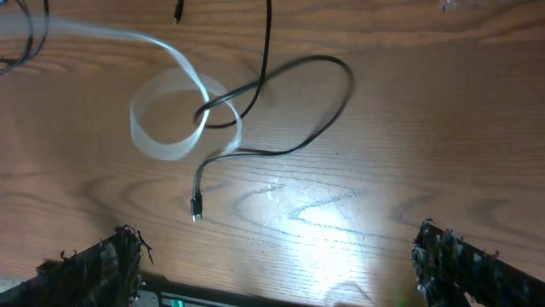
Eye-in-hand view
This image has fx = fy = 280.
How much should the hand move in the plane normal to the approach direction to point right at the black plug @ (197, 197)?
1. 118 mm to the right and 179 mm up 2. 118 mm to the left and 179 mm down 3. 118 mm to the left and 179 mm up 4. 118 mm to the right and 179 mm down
2
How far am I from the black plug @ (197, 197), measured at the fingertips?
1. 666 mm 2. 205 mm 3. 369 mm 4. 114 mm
3
